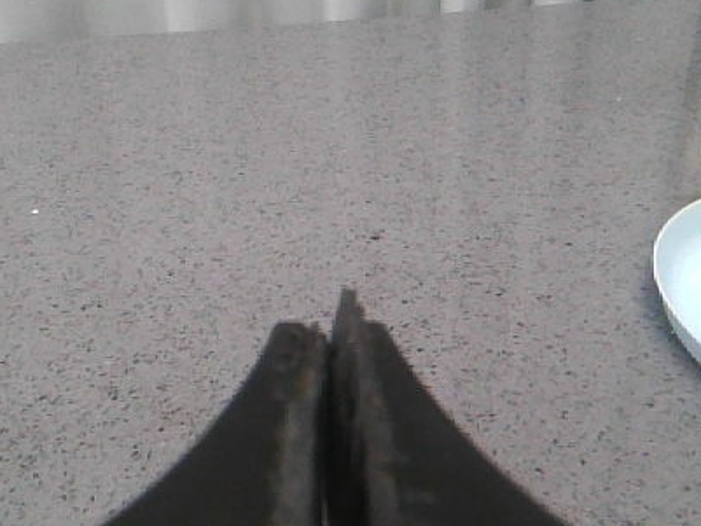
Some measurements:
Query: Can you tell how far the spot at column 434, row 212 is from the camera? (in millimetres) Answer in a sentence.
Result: The camera is separated from the spot at column 434, row 212 by 462 millimetres.
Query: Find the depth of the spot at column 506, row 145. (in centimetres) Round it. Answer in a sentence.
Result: The spot at column 506, row 145 lies at roughly 52 centimetres from the camera.
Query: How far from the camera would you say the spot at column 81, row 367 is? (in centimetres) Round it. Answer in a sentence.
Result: Measured from the camera, the spot at column 81, row 367 is 37 centimetres away.
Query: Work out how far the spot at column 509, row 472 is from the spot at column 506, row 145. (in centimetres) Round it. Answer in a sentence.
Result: The distance from the spot at column 509, row 472 to the spot at column 506, row 145 is 26 centimetres.
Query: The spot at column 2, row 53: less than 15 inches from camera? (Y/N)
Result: N
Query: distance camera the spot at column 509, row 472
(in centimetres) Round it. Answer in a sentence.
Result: The spot at column 509, row 472 lies at roughly 32 centimetres from the camera.
